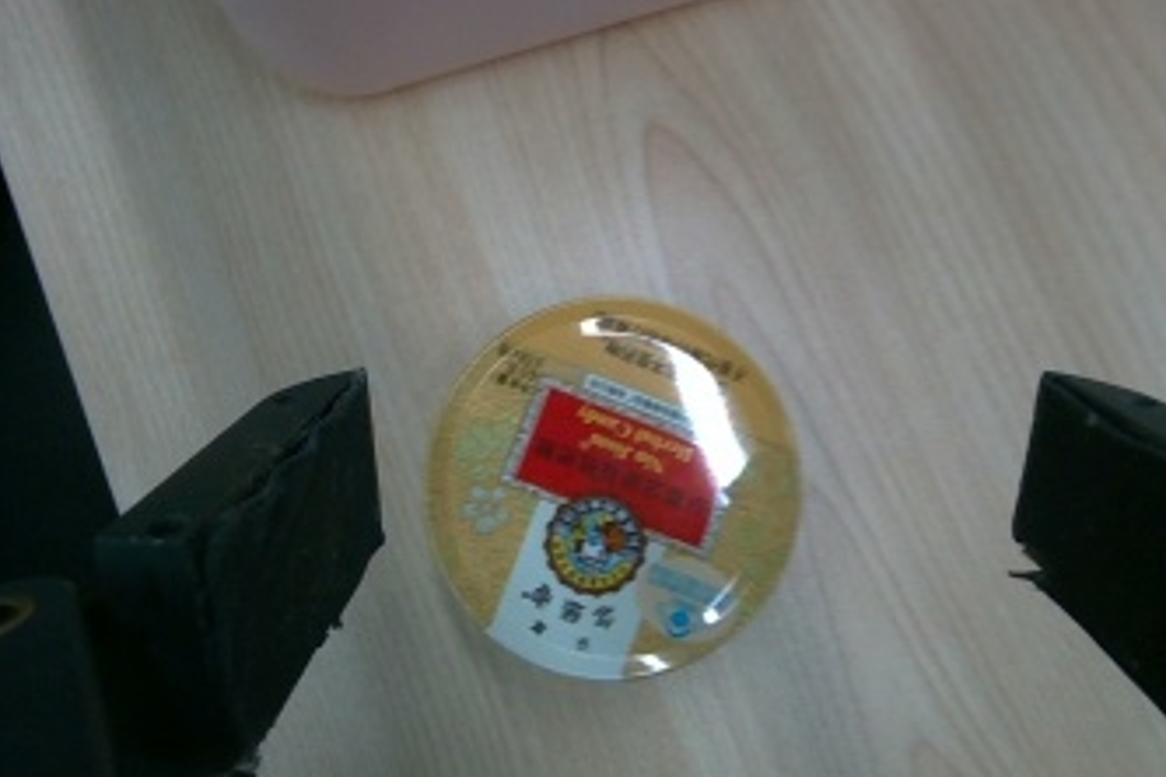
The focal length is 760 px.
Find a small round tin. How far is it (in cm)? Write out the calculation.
Location: (618, 481)
Endpoints: (616, 299), (616, 677)
Size in pixels = 677 - 299 = 378 px
Actual size ≈ 6.9 cm
Depth = focal length × actual size / size in pixels = 760 × 6.9 / 378 = 13.9 cm
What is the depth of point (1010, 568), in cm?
17.0
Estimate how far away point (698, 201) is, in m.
0.17
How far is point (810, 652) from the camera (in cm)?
16.3
